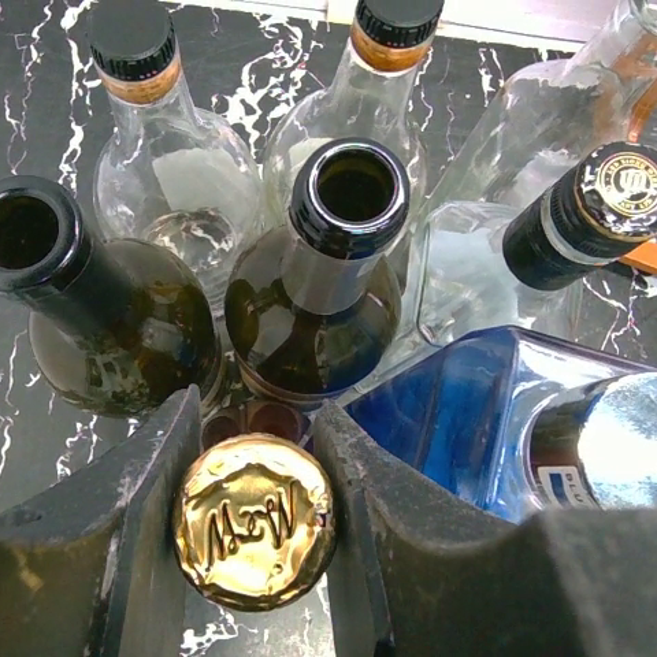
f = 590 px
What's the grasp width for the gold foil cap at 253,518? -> 2.8 centimeters
